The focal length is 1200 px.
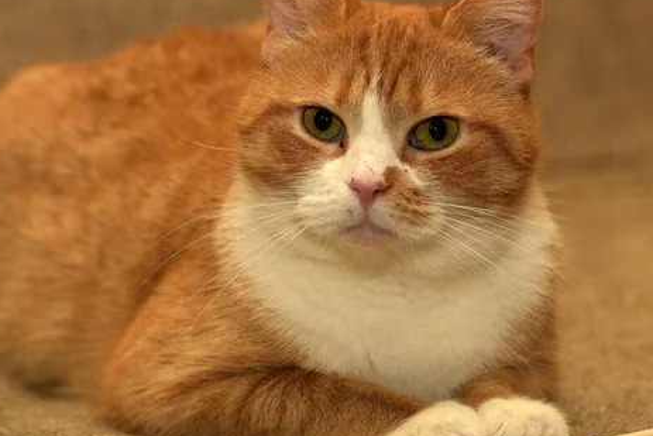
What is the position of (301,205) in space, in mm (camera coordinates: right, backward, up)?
(-47, -2240, 24)

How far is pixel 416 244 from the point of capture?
224 centimetres

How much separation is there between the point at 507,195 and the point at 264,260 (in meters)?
0.51

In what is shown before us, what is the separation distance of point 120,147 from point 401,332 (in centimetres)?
102

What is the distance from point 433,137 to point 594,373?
0.97 metres

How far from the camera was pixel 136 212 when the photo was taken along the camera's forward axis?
288 centimetres

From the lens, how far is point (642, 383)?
2.82 metres

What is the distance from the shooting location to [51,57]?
470 cm

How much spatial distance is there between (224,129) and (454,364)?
0.80 m

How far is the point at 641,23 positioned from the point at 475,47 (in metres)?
2.94

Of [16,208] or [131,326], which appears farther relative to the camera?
[16,208]

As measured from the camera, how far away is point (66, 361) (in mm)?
2976

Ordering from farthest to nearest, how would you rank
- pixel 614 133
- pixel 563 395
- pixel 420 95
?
1. pixel 614 133
2. pixel 563 395
3. pixel 420 95

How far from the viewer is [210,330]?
2448mm

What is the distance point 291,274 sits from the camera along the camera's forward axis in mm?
2421

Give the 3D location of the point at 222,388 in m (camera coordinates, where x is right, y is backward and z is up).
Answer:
(-0.20, -2.35, -0.33)

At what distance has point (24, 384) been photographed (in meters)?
3.06

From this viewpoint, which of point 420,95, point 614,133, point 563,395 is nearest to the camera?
point 420,95

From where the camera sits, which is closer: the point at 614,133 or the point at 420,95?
the point at 420,95

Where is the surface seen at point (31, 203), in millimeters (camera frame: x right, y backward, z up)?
(-768, -3135, 37)

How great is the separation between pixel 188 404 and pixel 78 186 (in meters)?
0.90

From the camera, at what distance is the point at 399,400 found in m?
2.25

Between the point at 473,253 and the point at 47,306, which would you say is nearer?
the point at 473,253
